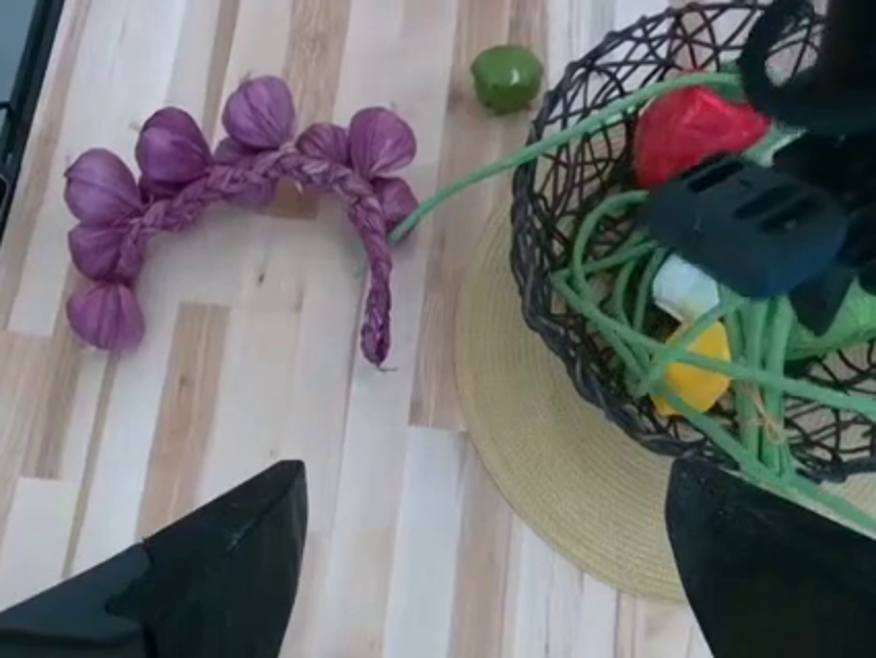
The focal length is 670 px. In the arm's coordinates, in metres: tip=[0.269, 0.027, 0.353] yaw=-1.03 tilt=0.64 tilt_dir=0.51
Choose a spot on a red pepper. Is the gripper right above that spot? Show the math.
Red pepper: at (695, 124)
Spot straight below the gripper: (428, 549)
Error right in the picture ≈ 0.169 m
Error up in the picture ≈ 0.262 m
Picture right, in the arm's axes = (cos(yaw), sin(yaw)) = (cos(-1.03), sin(-1.03)) = (0.515, -0.857)
Picture up, in the arm's axes = (-sin(yaw), cos(yaw)) = (0.857, 0.515)
Move = error right × picture right + error up × picture up = 0.169 × (0.515, -0.857) + 0.262 × (0.857, 0.515) = (0.312, -0.010) m
Target = tip + move = (0.269, 0.027) + (0.312, -0.010) = (0.581, 0.017) m
Length of the move = √(0.312² + (-0.010)²) = 0.312 m
Lined up (within 0.02 m)? 0.312 ≥ 0.02, so no
